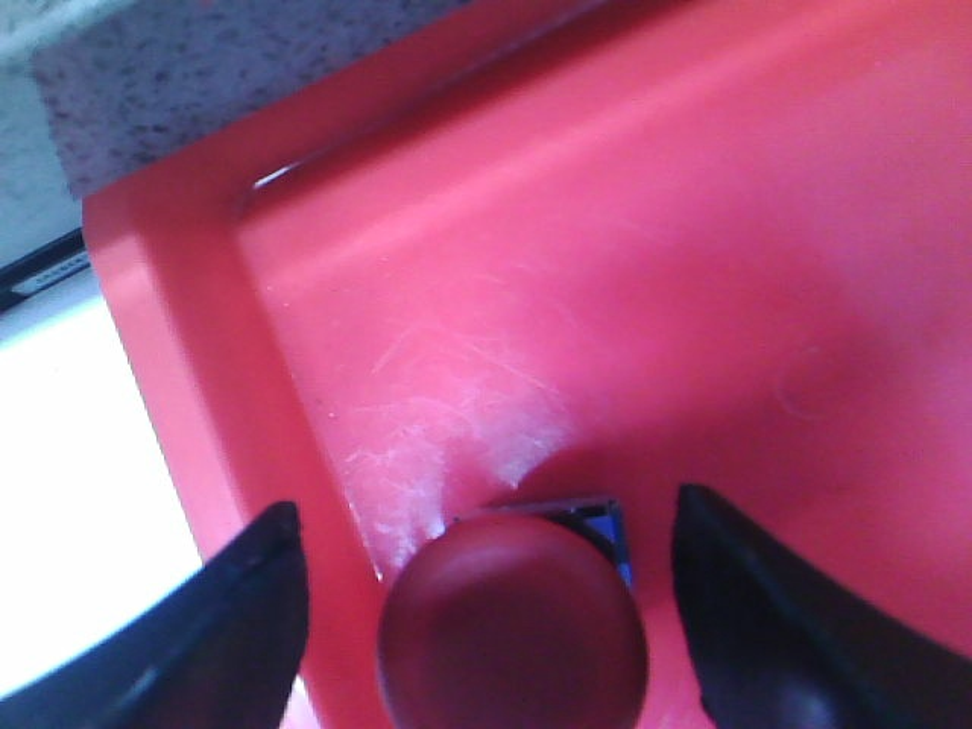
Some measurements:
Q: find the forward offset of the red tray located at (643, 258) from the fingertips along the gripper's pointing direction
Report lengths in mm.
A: Approximately 83 millimeters.
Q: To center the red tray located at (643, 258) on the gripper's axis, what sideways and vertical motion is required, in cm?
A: 3.6 centimeters right, 2.6 centimeters up.
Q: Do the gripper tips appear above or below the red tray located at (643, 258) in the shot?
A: Below.
